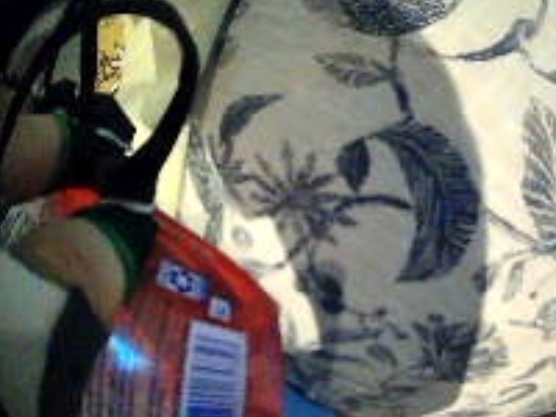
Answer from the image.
Operator: I want to know how far the surface at (x=243, y=243) is from the camera. Use a full sentence.
Robot: The estimated depth of the surface at (x=243, y=243) from the camera is 16.0 centimeters.
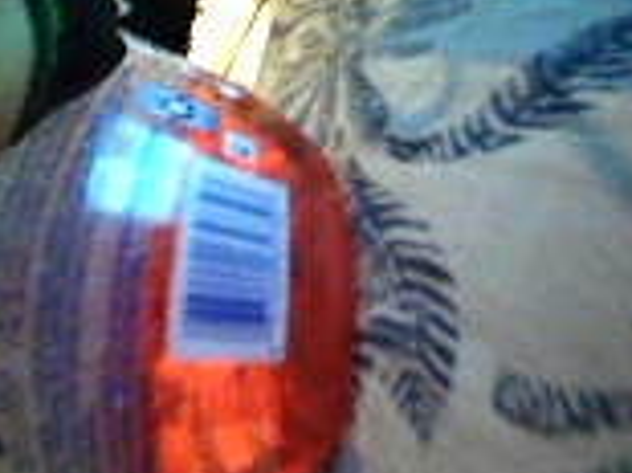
Operator: I want to know how far the surface at (x=409, y=246) is from the camera. Use a full sentence.
Robot: The estimated depth of the surface at (x=409, y=246) from the camera is 6.7 centimeters.
